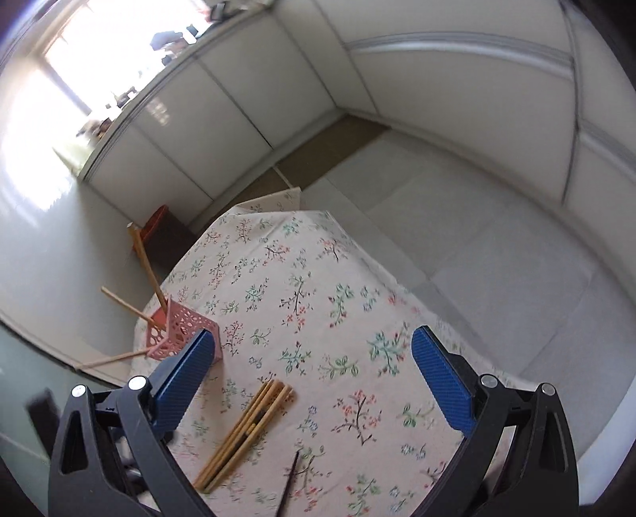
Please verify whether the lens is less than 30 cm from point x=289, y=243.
No.
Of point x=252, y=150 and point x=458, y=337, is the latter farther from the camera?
No.
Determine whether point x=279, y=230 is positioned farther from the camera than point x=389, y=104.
No.
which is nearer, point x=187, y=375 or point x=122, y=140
Point x=187, y=375.
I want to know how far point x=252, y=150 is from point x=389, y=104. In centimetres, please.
68.5 cm.
